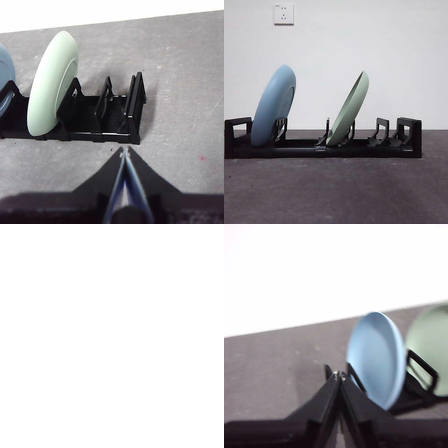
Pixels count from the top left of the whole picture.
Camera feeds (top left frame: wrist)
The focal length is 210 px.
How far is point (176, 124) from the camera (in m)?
0.400
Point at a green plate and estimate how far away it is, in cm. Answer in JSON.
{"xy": [51, 82], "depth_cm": 31.0}
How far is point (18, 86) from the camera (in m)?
0.594
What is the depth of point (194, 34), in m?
0.594
